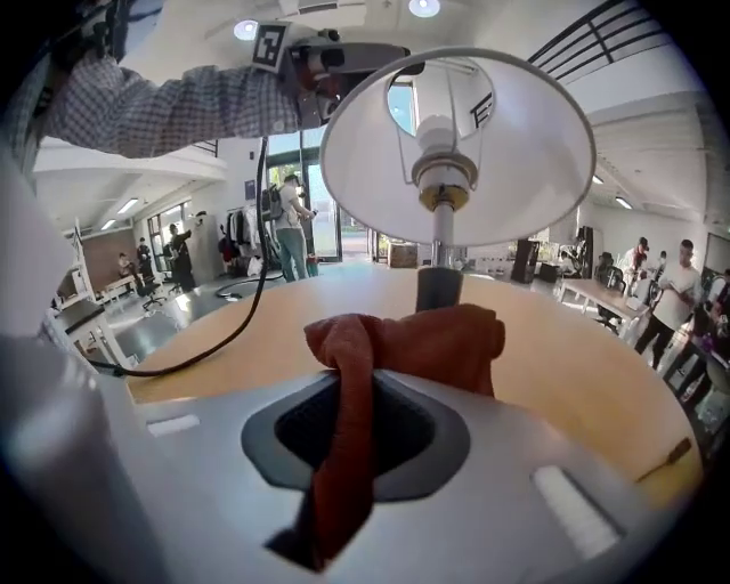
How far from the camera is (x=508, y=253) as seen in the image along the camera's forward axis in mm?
3170

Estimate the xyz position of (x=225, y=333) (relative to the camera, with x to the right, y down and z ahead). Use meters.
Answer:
(-0.265, 0.091, 0.274)

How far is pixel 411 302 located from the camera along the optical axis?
0.37 meters

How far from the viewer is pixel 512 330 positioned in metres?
0.24

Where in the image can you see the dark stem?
(436,285)

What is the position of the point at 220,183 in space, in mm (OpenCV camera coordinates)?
(-3440, -2514, 3076)

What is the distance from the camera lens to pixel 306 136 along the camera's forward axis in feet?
9.64

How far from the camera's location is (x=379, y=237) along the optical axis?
12.069 feet

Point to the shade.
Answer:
(502,149)

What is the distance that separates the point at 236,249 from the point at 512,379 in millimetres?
4540

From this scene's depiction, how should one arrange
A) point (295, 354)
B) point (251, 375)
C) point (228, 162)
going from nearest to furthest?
point (251, 375)
point (295, 354)
point (228, 162)

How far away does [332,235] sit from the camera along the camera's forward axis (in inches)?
149.64

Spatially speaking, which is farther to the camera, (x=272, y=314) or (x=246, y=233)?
(x=246, y=233)

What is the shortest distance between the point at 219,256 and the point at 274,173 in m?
2.35

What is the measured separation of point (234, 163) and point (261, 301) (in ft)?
15.45

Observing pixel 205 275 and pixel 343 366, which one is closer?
pixel 343 366

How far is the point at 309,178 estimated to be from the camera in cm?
335.2

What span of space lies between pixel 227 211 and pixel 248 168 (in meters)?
1.14

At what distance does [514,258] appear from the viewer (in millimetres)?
3131

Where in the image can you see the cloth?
(392, 349)
